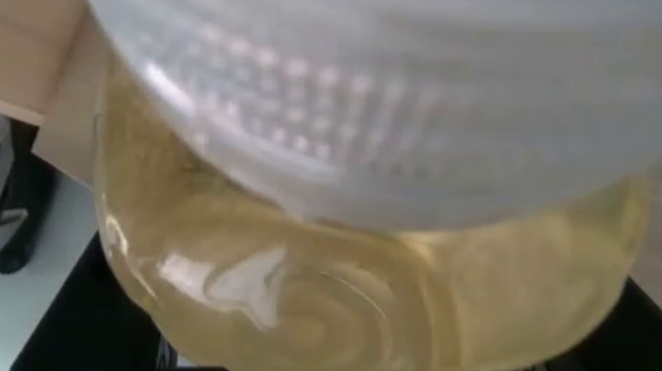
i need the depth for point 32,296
Roughly 179.9 cm from the viewpoint.
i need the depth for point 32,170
Roughly 178.0 cm from the viewpoint.
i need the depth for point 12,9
Roughly 67.7 cm from the viewpoint.
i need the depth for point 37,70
Roughly 73.9 cm from the viewpoint.
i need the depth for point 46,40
Roughly 73.2 cm from the viewpoint.
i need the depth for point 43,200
Roughly 184.1 cm from the viewpoint.
